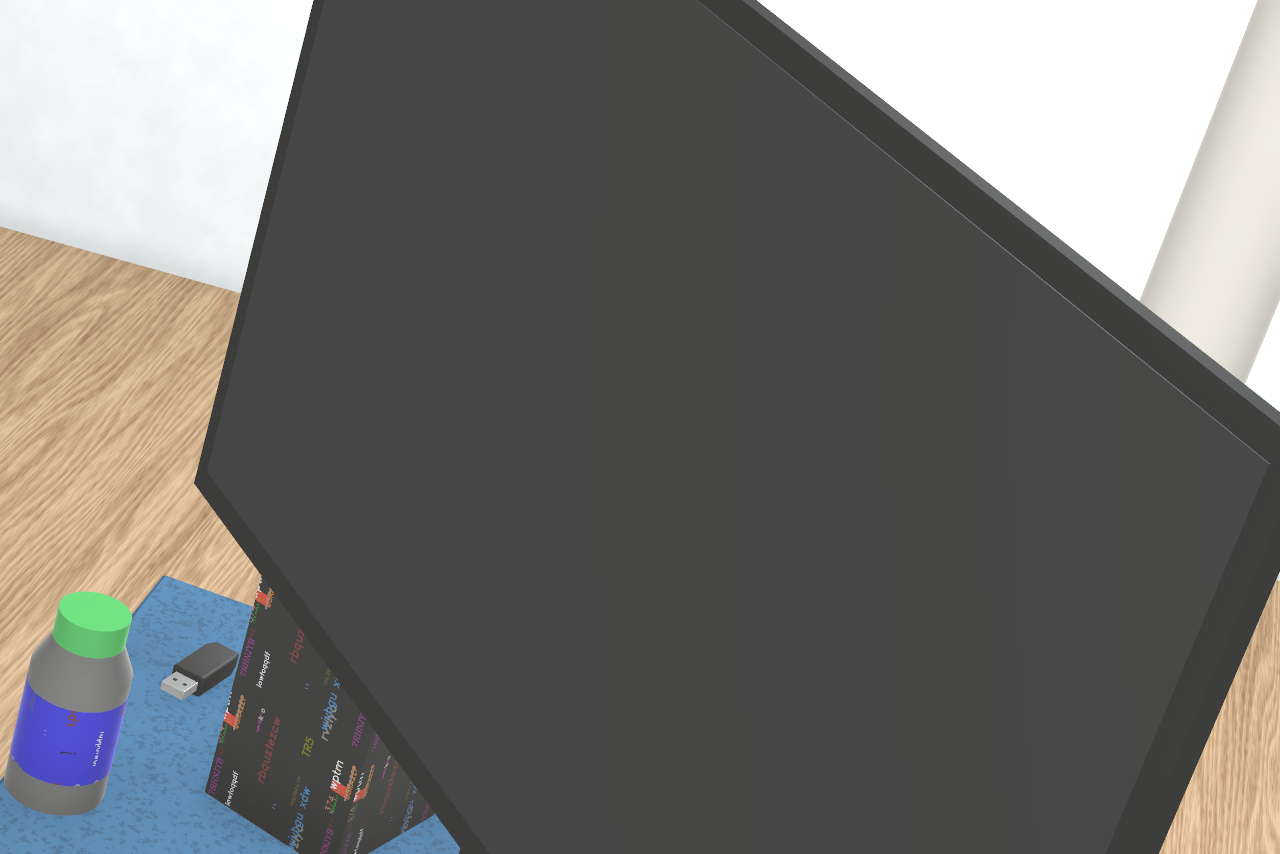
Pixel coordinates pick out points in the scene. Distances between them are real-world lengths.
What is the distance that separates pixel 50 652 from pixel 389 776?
5.94 inches

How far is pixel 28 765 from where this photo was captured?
4.098 feet

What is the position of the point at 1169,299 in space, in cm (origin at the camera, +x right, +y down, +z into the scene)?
(19.0, -4.6, 109.2)

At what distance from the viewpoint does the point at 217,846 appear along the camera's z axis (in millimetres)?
1269

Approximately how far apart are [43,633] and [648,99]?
2.168 metres

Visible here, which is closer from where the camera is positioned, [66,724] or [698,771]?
[698,771]

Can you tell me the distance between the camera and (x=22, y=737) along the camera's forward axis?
1.248m

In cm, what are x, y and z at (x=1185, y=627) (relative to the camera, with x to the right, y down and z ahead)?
(13.6, 5.0, 75.8)

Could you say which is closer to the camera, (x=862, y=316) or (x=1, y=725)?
(x=862, y=316)

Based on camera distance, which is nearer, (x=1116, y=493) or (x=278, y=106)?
(x=1116, y=493)

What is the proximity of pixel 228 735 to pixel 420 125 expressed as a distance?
0.329m

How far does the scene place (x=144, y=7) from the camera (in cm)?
369.0

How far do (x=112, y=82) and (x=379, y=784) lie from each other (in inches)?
101.79

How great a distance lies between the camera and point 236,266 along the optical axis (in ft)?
12.567

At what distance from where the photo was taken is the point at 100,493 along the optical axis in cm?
329.7

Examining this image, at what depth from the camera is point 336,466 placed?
113.2cm

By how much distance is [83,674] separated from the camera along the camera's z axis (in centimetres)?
123.0

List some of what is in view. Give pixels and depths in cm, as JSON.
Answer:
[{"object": "bottle", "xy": [72, 708], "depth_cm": 123.3}]
